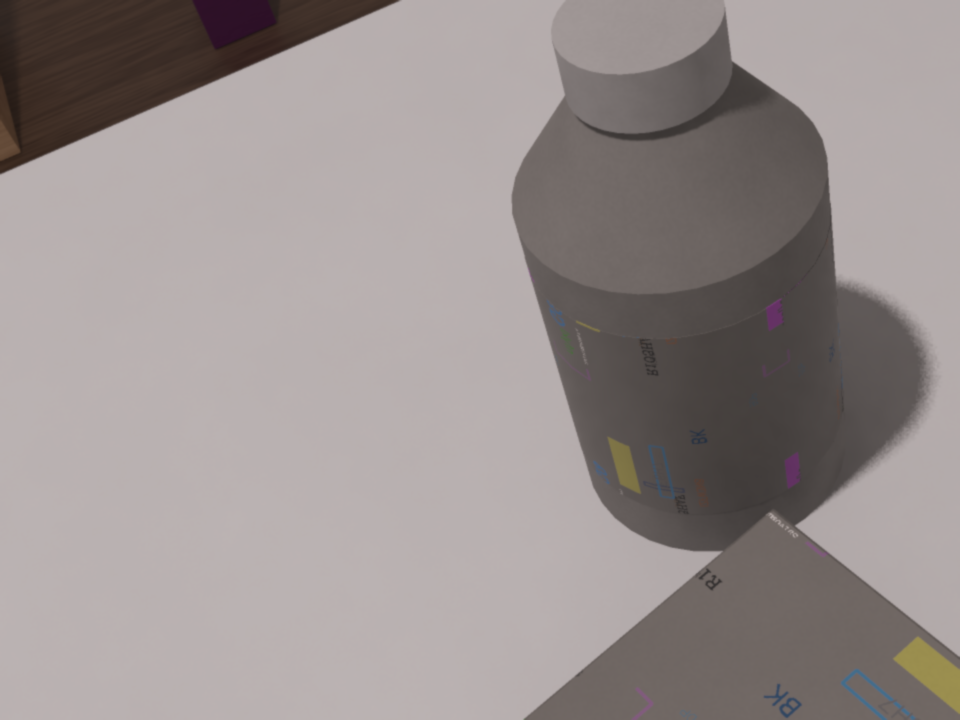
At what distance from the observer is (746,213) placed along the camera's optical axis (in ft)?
0.826

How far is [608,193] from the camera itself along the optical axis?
0.829 feet

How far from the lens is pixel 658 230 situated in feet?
0.824

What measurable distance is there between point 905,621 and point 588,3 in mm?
127

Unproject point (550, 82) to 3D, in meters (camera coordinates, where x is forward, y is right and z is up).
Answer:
(0.436, 0.021, 0.085)

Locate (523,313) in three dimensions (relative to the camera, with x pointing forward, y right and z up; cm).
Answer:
(37.6, 1.1, 1.2)

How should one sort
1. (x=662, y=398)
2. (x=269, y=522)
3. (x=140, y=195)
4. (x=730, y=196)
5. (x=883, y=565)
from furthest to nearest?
(x=140, y=195) → (x=269, y=522) → (x=883, y=565) → (x=662, y=398) → (x=730, y=196)

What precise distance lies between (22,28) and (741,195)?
1916 mm

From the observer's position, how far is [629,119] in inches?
9.60

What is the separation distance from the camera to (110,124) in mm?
1792

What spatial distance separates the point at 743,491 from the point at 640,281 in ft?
0.220

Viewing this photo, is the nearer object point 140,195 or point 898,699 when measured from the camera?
point 898,699

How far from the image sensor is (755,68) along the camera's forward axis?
0.418m

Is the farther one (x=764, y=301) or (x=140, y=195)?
(x=140, y=195)

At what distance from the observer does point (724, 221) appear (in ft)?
0.823

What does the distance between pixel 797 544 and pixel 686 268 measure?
0.213ft

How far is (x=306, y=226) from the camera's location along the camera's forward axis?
1.375ft

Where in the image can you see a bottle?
(685,274)
